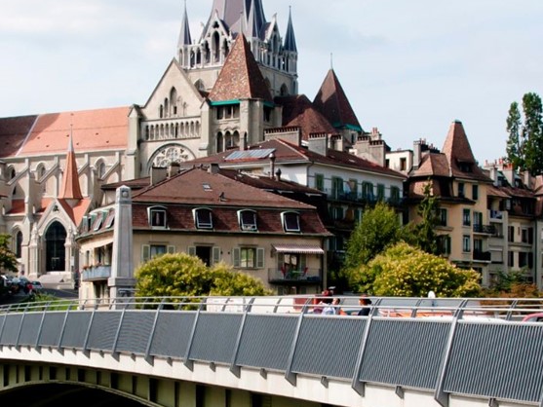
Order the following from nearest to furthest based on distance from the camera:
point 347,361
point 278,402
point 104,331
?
point 347,361
point 278,402
point 104,331

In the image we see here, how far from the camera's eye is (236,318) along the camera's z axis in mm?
21859

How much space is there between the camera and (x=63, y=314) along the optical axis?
3043 centimetres

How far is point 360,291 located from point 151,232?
1086 centimetres

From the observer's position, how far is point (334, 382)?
60.4 feet

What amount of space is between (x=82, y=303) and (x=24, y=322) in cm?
150

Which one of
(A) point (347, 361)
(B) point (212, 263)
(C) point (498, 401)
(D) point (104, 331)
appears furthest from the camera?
(B) point (212, 263)

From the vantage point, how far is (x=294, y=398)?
809 inches

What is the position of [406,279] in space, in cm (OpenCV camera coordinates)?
(621, 355, 6311)

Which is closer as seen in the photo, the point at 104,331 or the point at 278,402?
the point at 278,402

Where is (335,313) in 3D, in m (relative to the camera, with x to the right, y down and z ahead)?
(1.02, 1.74, 21.56)

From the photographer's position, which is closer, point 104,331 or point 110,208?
point 104,331

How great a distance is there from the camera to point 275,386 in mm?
20038

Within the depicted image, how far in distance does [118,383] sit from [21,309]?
300 inches

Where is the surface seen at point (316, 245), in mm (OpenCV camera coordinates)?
(2398, 2293, 73265)

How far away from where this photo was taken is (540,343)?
14610 millimetres

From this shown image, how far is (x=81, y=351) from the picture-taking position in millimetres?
28682

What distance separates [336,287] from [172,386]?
49.5 metres

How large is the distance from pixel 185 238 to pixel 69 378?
126 ft

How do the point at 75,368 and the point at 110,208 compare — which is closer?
the point at 75,368

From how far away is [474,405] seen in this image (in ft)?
50.0

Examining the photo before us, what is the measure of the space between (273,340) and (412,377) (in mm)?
4233

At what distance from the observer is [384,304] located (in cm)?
2180
